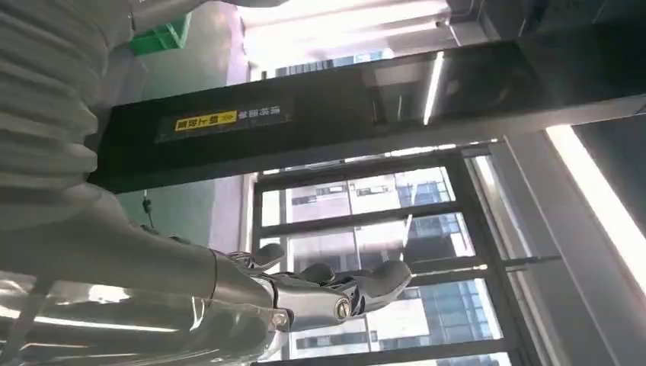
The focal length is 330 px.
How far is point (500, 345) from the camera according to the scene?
2185mm

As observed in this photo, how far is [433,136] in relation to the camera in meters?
0.425

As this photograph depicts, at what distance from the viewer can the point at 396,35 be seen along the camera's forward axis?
130.56 inches

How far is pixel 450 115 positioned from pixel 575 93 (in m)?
0.150

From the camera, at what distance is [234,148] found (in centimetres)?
44.5

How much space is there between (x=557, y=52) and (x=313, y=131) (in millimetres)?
340

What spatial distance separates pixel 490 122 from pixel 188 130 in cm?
40.9

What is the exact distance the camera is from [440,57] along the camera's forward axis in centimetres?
46.6

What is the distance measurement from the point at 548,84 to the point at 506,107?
0.063 meters

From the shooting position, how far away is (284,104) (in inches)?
18.55

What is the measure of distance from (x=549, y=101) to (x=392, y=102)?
0.619 ft

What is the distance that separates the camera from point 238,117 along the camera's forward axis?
47.3 centimetres

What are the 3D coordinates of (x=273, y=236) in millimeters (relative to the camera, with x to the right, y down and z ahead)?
(-479, 498, 3203)

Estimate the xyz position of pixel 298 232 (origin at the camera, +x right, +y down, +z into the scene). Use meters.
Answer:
(-0.239, 0.454, 3.156)

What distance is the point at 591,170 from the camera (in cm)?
153.6

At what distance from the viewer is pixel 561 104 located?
1.295 feet

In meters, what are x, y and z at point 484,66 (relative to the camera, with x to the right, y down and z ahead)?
(0.218, -0.161, 0.443)

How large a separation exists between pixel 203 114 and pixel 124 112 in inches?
5.62
